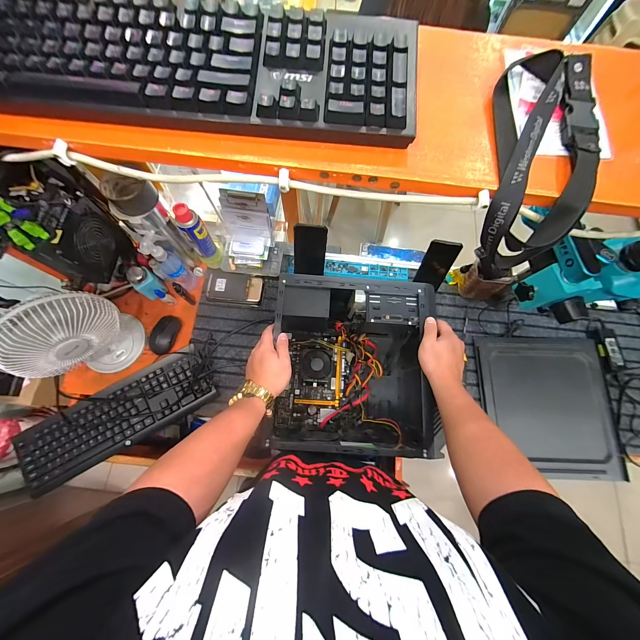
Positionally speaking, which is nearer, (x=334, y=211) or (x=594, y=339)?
(x=594, y=339)

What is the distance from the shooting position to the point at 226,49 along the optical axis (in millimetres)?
257

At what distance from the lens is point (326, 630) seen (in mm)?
190

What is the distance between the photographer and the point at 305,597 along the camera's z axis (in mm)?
203

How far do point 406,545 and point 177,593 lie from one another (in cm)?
20.0

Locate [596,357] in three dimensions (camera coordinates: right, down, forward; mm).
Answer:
(694, 95, 698)

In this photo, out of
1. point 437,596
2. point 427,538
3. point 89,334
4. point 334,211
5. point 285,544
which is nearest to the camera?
point 437,596

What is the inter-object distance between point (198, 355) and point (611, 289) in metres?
0.87

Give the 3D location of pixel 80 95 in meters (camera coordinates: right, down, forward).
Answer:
(-0.213, -0.200, 0.248)

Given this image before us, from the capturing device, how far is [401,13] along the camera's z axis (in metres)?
0.83

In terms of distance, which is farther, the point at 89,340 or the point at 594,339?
the point at 594,339

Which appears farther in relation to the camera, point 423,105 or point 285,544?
point 423,105

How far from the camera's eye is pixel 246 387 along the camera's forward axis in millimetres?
493

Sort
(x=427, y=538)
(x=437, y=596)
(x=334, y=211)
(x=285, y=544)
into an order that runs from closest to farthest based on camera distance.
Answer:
(x=437, y=596)
(x=285, y=544)
(x=427, y=538)
(x=334, y=211)

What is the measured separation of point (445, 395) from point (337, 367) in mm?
277

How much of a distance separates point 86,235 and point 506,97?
758mm

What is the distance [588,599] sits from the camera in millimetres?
225

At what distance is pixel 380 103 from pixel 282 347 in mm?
402

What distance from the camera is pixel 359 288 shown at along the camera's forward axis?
23.46 inches

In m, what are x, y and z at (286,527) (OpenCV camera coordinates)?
(-0.033, 0.203, 0.273)

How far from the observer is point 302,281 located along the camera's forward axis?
0.60m

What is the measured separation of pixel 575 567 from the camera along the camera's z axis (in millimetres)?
254

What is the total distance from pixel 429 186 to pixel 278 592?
360mm
